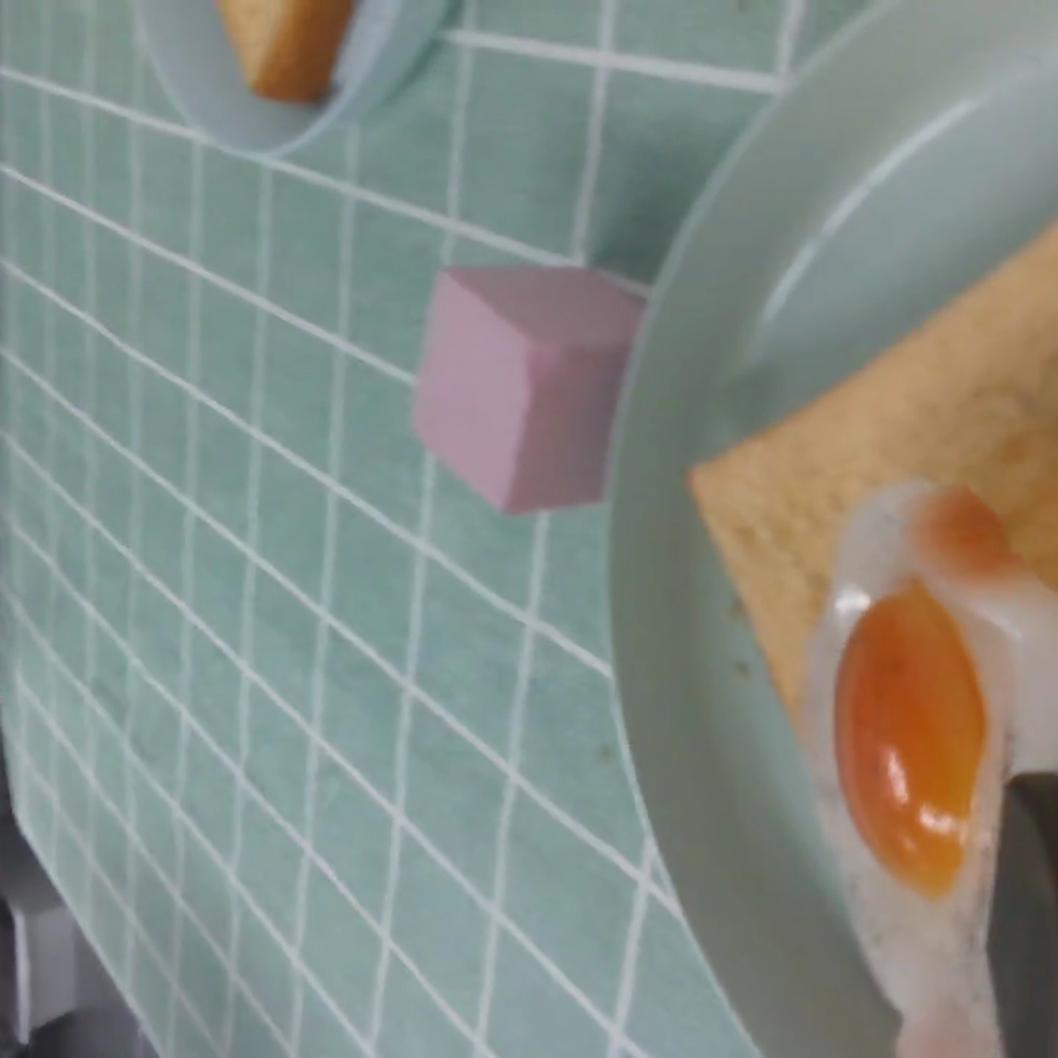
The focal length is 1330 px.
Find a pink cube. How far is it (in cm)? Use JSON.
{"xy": [528, 325], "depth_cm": 23.8}
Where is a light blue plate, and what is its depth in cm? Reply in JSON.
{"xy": [253, 127], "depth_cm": 36.3}
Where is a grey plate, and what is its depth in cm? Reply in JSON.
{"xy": [979, 105], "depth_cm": 18.7}
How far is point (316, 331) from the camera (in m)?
0.376
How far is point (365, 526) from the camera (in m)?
0.368
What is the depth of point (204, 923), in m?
0.513
